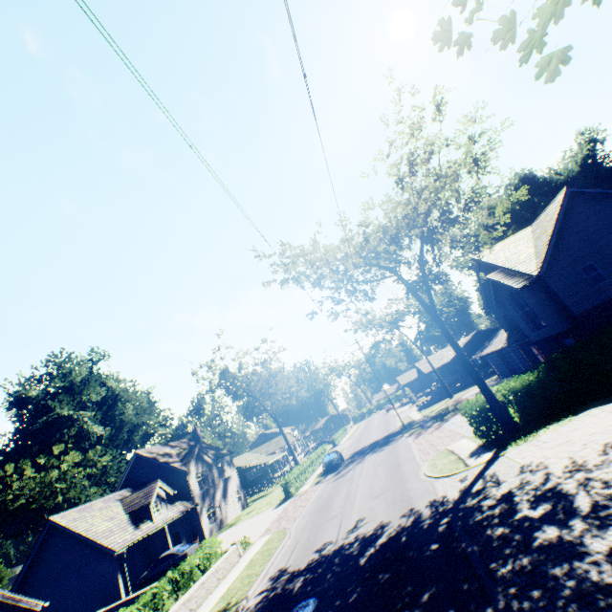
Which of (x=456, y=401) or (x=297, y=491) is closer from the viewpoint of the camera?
(x=297, y=491)

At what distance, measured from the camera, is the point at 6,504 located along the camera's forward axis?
40812mm

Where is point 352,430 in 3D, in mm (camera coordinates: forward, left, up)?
(78375, -11879, -31962)

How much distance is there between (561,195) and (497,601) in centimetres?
2533

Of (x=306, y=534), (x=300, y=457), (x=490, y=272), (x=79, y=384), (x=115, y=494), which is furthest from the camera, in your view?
(x=300, y=457)

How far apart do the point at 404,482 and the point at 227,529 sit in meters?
23.2

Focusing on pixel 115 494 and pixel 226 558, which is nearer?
pixel 226 558

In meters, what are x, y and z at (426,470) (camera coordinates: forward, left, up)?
(16.84, -6.61, -9.08)

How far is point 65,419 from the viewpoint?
4803cm

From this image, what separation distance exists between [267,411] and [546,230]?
4233cm

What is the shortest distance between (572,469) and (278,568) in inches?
504

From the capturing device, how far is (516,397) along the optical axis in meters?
16.5

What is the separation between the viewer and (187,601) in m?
14.0

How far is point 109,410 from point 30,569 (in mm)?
43786

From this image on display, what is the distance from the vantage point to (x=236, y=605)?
12289 mm

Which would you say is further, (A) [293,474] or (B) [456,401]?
(B) [456,401]

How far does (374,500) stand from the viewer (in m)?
16.7

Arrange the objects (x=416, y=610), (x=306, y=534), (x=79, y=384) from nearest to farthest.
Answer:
1. (x=416, y=610)
2. (x=306, y=534)
3. (x=79, y=384)

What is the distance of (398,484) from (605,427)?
396 inches

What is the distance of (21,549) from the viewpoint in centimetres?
7219

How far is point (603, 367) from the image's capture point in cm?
1669

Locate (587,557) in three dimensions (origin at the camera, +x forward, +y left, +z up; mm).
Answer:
(6297, -5795, -5165)

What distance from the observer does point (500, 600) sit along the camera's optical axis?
6367mm
